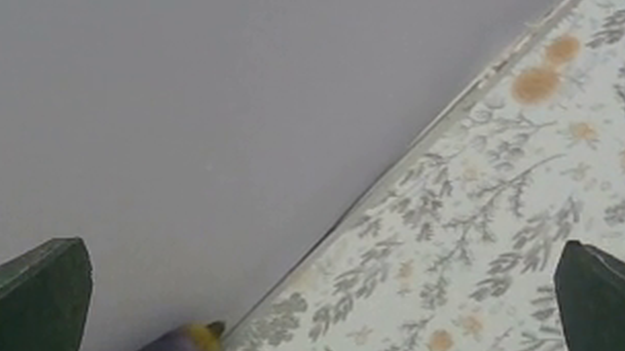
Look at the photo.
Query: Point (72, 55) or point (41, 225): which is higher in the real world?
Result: point (72, 55)
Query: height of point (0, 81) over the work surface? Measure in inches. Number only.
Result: 11.5
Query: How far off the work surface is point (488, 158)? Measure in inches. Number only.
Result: 0.0
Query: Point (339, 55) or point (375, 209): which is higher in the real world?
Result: point (339, 55)
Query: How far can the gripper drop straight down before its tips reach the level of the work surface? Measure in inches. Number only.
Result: 16.1
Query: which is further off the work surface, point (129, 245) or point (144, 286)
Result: point (129, 245)
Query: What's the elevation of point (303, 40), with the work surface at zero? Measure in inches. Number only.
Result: 6.0
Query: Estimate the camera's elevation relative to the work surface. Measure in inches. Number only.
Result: 20.6
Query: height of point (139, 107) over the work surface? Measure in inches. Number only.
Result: 8.2
